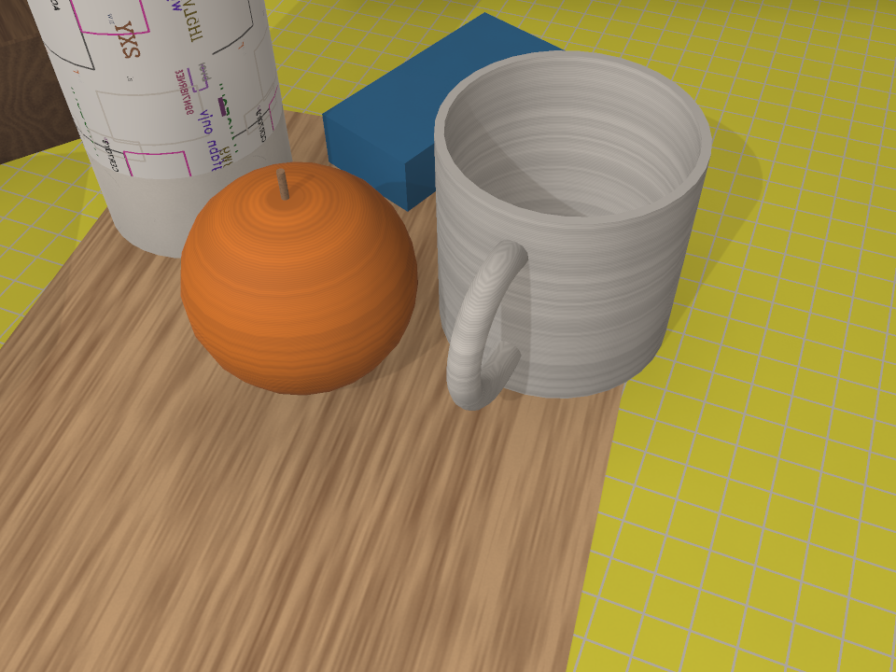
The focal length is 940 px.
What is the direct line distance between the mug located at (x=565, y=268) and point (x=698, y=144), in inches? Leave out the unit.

2

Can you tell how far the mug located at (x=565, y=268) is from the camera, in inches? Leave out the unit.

11

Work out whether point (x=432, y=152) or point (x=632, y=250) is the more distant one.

point (x=432, y=152)

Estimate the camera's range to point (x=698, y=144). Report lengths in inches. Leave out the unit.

11

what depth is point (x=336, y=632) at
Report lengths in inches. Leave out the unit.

11

